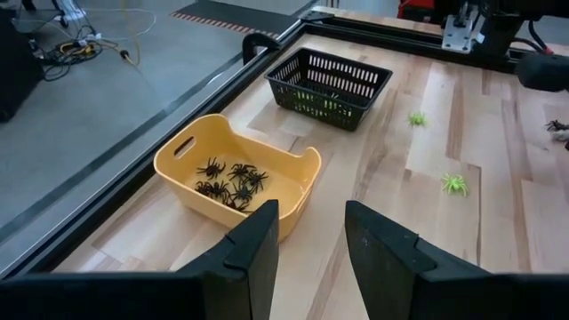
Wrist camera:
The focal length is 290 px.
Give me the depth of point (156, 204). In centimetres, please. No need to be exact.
32
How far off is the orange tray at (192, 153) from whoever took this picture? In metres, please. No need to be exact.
0.33
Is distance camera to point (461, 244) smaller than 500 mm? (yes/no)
yes
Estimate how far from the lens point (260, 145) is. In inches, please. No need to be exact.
13
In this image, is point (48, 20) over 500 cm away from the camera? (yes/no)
no
